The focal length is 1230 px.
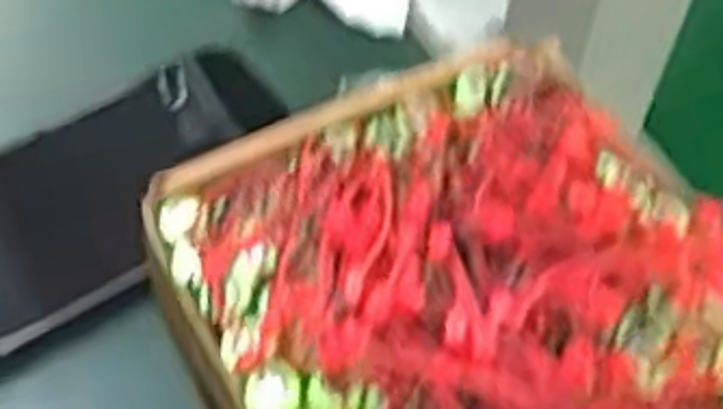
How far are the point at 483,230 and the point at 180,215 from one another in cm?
8.6

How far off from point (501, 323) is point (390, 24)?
0.19 metres

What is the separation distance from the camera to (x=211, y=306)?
1.082ft

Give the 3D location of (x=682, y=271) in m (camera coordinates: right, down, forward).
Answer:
(0.084, 0.018, 0.332)

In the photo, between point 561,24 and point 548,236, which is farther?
point 561,24

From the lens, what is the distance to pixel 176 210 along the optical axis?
0.35 m

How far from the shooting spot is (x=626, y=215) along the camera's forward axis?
328 millimetres

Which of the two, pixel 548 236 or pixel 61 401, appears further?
pixel 61 401

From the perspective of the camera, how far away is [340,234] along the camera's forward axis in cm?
30.7

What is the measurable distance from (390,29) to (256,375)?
187mm

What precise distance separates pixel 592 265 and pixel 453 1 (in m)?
0.20

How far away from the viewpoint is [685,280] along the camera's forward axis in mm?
332

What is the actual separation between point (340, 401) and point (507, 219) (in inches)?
2.52

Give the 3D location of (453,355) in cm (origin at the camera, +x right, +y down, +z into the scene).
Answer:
(2.1, 3.5, 29.2)

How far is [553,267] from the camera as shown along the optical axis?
316mm

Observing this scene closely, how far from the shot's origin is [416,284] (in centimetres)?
30.4

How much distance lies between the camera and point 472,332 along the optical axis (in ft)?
0.96

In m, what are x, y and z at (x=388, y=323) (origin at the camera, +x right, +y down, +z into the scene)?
(0.006, 0.028, 0.296)

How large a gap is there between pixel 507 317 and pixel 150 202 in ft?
0.35

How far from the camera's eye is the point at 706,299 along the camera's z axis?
33.4 cm
